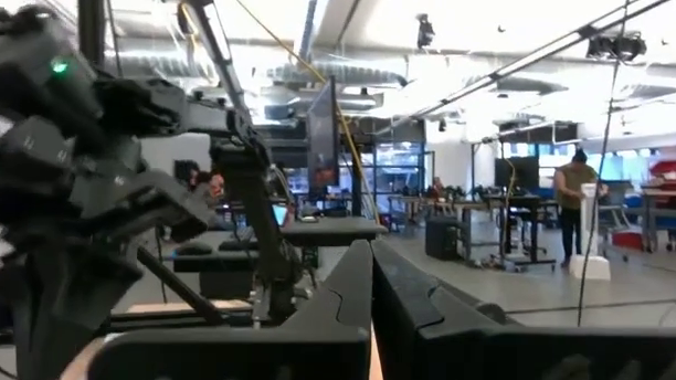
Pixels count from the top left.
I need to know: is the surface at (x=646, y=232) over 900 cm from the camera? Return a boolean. false
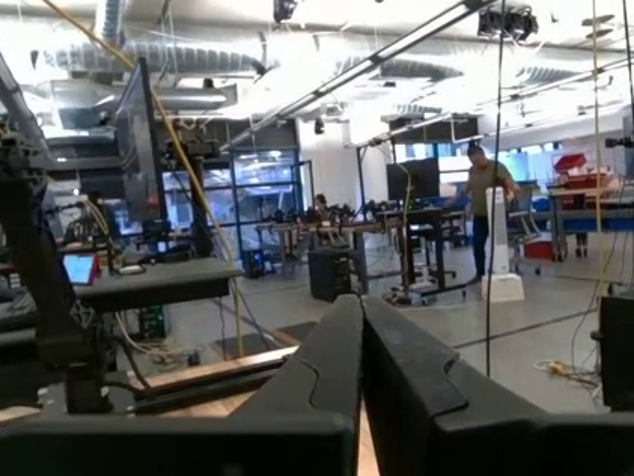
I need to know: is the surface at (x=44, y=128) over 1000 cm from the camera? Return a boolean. false
